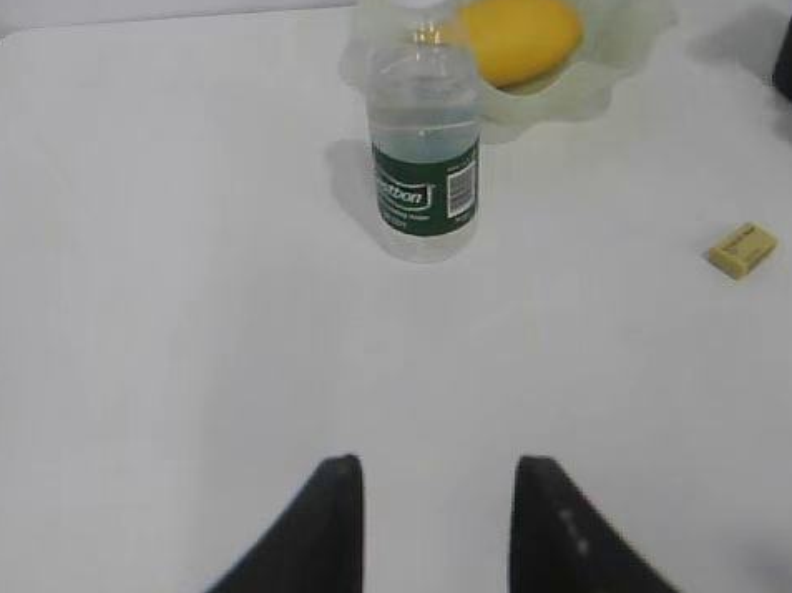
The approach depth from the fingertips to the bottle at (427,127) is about 30 centimeters.
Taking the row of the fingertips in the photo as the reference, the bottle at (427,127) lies above it.
